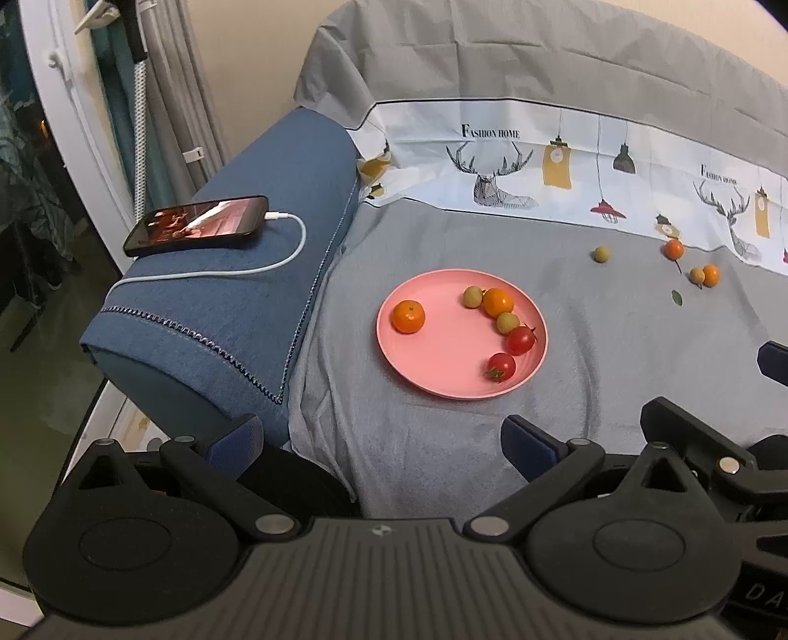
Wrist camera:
Prompt: 36 centimeters: is the pink plate wider than that?
A) No B) Yes
Response: A

Prompt: The phone or the pink plate, farther from camera?
A) the pink plate B) the phone
Response: A

Prompt: The blue armrest at (187, 349) is how far from the camera?
A) 9 centimeters B) 26 centimeters C) 5 centimeters D) 15 centimeters
Response: B

